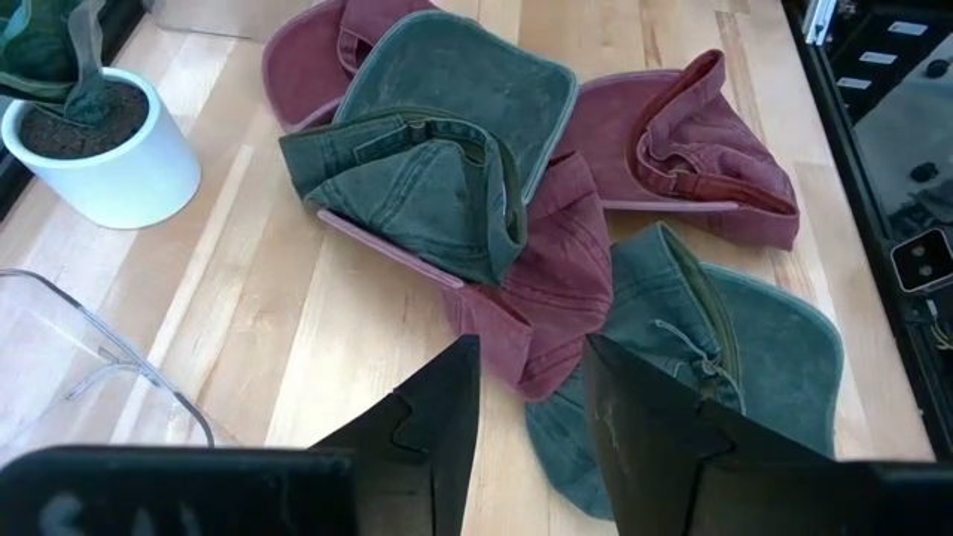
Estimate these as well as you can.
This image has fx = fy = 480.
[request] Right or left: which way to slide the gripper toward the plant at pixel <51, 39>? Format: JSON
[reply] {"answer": "left"}
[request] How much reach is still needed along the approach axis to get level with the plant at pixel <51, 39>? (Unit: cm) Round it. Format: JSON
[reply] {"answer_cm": 18}
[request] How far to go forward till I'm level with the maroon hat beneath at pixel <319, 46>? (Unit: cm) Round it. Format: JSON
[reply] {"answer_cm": 41}
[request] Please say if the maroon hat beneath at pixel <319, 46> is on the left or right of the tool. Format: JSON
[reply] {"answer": "left"}
